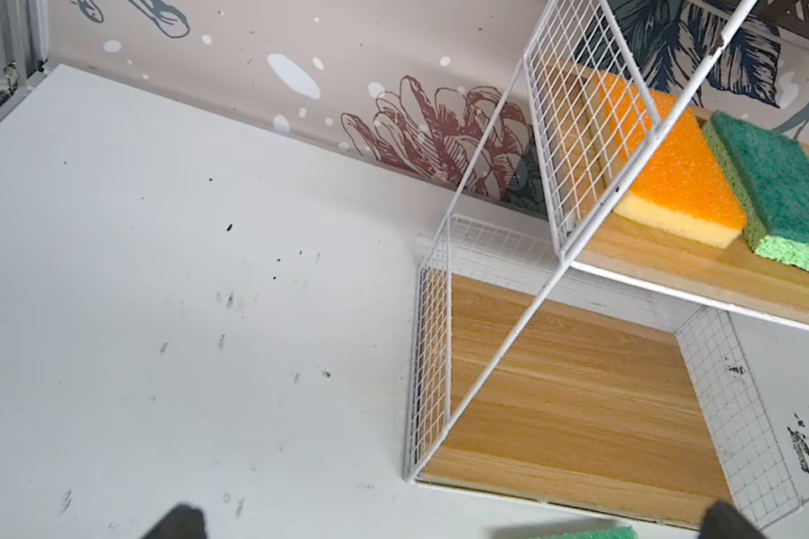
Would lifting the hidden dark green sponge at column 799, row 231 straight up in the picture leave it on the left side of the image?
No.
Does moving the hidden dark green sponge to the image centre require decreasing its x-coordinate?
Yes.
